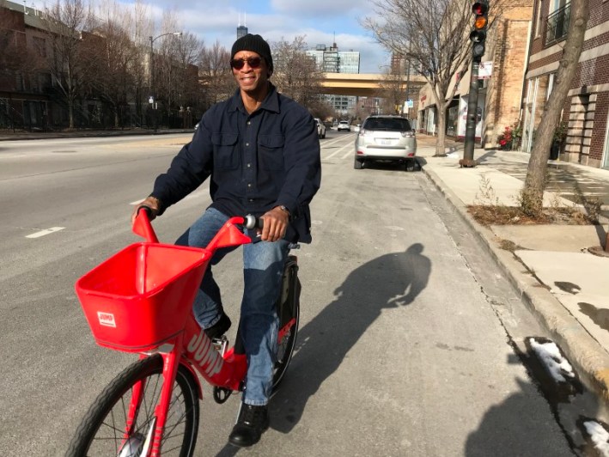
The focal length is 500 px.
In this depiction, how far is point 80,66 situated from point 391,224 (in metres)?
43.8

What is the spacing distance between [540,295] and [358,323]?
167 cm

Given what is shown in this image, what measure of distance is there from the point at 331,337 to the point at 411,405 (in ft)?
3.35

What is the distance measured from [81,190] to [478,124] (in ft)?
80.5

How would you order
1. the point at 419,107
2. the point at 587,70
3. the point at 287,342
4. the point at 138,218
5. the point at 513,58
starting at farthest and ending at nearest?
the point at 419,107
the point at 513,58
the point at 587,70
the point at 287,342
the point at 138,218

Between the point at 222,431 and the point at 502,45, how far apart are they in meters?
25.9

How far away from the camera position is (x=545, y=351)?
368cm

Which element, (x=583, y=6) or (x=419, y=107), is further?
(x=419, y=107)

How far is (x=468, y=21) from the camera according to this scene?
18666 mm

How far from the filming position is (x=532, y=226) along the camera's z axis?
726cm

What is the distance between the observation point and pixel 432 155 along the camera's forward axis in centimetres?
2164

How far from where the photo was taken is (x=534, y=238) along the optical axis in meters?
6.59

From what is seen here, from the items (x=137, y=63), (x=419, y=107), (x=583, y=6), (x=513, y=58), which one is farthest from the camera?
(x=419, y=107)

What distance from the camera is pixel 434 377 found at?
3310mm

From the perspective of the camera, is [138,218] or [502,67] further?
[502,67]

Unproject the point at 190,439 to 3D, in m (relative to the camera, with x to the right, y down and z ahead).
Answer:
(-0.52, 0.96, 2.28)

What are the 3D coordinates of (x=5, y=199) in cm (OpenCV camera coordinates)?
(-537, -52, 902)

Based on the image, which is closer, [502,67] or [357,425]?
[357,425]

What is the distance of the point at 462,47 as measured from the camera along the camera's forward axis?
19.2 meters

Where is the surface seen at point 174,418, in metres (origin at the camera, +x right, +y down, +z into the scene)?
(-0.56, 0.82, 2.15)

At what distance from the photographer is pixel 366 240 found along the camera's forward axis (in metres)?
6.90

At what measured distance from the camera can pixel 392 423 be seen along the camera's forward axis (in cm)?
279

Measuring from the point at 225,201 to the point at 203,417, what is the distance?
1.21 meters
